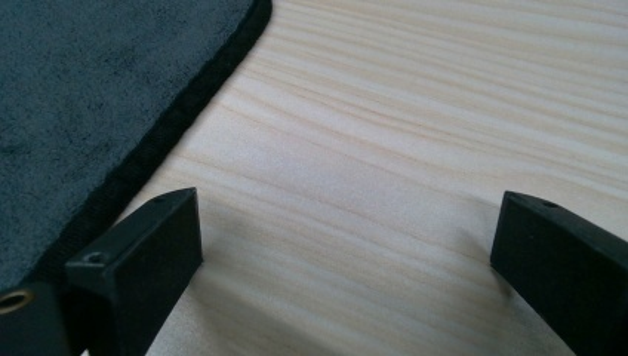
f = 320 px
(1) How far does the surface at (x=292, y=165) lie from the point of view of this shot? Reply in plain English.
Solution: Depth: 114 millimetres.
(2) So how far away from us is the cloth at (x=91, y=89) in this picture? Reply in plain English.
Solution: Its depth is about 125 millimetres.
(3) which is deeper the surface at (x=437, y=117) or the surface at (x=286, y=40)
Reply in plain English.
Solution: The surface at (x=286, y=40) lies farther out.
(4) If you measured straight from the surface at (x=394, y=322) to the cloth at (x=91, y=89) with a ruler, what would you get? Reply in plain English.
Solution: They're about 138 millimetres apart.
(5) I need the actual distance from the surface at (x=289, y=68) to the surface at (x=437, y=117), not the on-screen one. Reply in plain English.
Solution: Roughly 63 millimetres in a straight line.
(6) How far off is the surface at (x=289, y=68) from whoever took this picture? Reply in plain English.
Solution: That's 136 millimetres.
